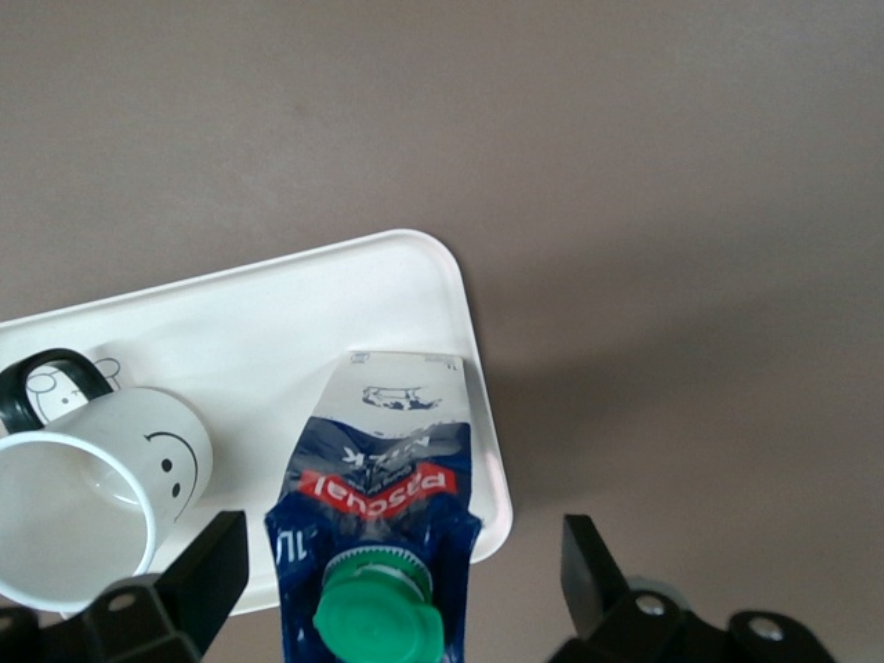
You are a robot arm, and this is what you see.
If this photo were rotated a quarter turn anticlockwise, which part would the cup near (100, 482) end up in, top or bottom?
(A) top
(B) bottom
(B)
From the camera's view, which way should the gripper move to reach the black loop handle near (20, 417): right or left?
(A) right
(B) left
(B)
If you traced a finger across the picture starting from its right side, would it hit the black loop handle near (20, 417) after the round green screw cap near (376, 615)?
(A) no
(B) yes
(B)
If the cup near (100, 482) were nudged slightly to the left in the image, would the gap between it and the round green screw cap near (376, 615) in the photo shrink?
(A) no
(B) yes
(A)
